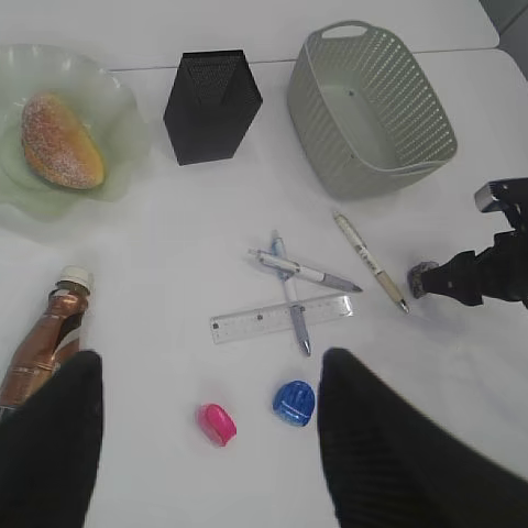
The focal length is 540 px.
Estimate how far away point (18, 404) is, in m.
0.440
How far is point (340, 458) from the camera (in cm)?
10.4
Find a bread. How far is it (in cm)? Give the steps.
Location: (61, 151)
Endpoints: (30, 99), (82, 189)
Span in pixels = sqrt((82 - 30)^2 + (189 - 99)^2) = 104 px
Physical span: about 10.7 cm
Distance from the camera = focal length * physical span / span in pixels = 540 * 10.7 / 104 = 55.6 cm
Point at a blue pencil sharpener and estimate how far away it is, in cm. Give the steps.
Location: (295, 400)
Endpoints: (286, 421), (305, 382)
Span in pixels = sqrt((305 - 286)^2 + (421 - 382)^2) = 43 px
Physical span: about 4.4 cm
Distance from the camera = focal length * physical span / span in pixels = 540 * 4.4 / 43 = 55.3 cm
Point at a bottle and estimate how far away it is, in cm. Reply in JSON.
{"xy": [51, 343], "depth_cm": 46.8}
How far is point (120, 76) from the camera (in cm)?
67.8
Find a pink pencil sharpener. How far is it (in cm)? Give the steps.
Location: (215, 420)
Endpoints: (200, 407), (230, 438)
Span in pixels = sqrt((230 - 200)^2 + (438 - 407)^2) = 43 px
Physical span: about 3.9 cm
Distance from the camera = focal length * physical span / span in pixels = 540 * 3.9 / 43 = 49.0 cm
